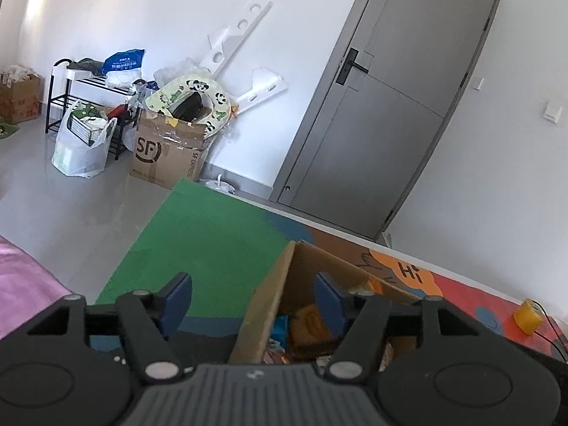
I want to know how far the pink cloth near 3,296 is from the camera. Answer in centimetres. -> Approximately 41.8 centimetres.
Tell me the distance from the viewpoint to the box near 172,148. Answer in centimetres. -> Roughly 160.3 centimetres from the viewpoint.
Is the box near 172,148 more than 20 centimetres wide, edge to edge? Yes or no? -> Yes.
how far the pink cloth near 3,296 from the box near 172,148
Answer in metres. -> Approximately 1.273 metres.
